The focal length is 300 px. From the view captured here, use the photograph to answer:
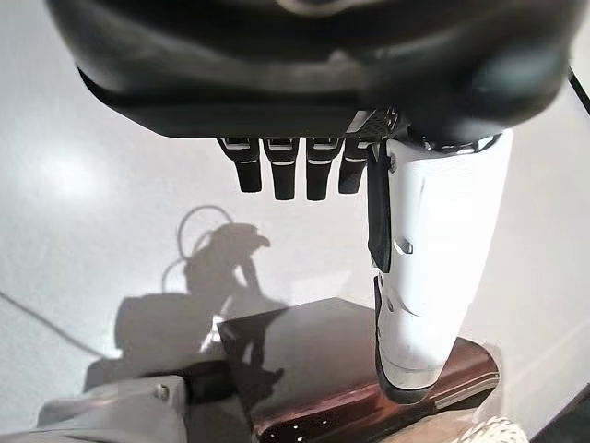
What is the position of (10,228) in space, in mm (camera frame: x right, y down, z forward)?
(-340, 13, 346)

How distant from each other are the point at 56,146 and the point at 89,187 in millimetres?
69

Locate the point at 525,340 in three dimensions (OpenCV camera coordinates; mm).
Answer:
(380, 211, 509)

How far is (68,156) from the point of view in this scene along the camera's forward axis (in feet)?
1.248

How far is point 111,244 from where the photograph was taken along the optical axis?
370 millimetres

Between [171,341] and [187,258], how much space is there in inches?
3.94

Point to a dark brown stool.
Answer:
(341, 361)

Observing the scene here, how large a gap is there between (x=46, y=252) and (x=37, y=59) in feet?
0.868

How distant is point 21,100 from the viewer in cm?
38.2

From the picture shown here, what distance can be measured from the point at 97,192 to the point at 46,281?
0.116 meters

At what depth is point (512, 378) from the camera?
48.4 centimetres

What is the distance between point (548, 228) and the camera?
588mm

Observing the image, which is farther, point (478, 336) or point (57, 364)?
point (478, 336)

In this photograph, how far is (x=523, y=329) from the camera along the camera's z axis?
0.513m

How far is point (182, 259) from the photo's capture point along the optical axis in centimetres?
38.8

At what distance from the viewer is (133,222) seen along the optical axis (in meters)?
0.383
